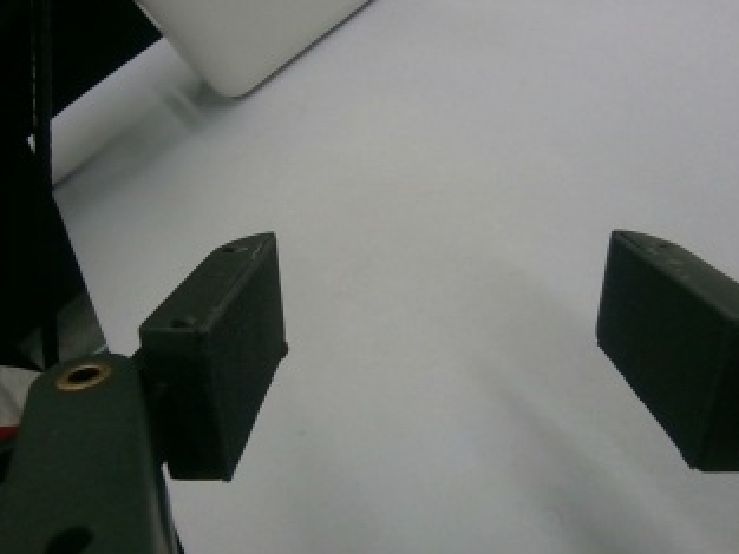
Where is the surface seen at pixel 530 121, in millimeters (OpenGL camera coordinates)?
(77, 75, -242)

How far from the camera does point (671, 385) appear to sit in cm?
8.1

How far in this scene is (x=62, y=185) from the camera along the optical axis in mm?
419

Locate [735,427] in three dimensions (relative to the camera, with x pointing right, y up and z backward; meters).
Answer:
(0.055, -0.023, -0.072)

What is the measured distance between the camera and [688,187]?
0.185 metres

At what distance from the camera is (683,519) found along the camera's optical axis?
12.9 centimetres

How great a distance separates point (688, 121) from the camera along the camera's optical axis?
0.202 metres

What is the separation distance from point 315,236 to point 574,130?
13.2 cm

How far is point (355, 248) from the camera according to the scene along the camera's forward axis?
242mm

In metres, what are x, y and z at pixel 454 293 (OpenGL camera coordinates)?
(0.034, -0.007, -0.203)

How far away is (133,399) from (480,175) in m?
0.196

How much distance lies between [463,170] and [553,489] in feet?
0.484

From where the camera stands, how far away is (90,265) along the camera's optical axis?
33.1cm

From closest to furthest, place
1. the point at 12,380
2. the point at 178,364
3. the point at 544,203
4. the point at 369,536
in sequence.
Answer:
the point at 178,364 < the point at 369,536 < the point at 544,203 < the point at 12,380

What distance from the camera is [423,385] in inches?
7.28

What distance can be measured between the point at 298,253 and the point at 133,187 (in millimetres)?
179

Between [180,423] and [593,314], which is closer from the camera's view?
[180,423]

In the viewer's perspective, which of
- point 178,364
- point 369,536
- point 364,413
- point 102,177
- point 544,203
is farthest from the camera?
point 102,177

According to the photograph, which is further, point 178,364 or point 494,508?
point 494,508

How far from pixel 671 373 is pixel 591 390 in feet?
0.272

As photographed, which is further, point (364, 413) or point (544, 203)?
point (544, 203)

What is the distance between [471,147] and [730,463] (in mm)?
197

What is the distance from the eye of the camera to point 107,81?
516 millimetres
